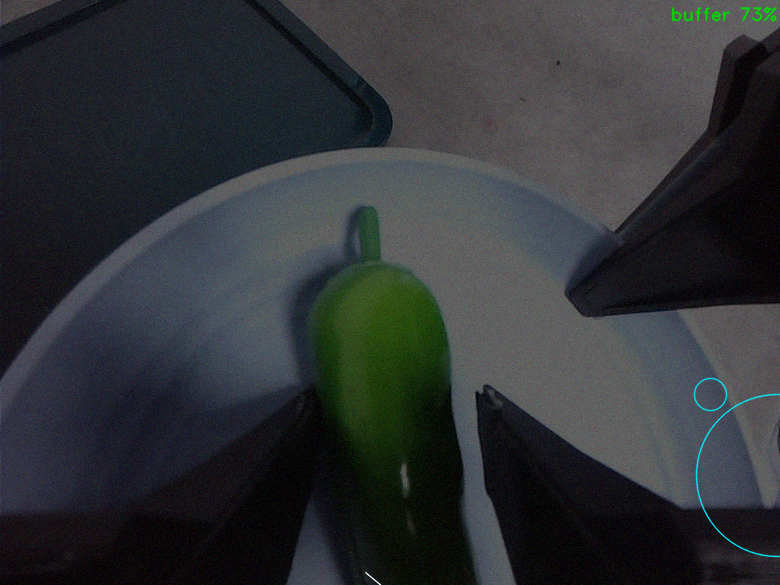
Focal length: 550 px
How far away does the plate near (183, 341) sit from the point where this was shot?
about 136 mm
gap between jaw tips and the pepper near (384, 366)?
about 19 mm
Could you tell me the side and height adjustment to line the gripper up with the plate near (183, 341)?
left 53 mm, up 13 mm
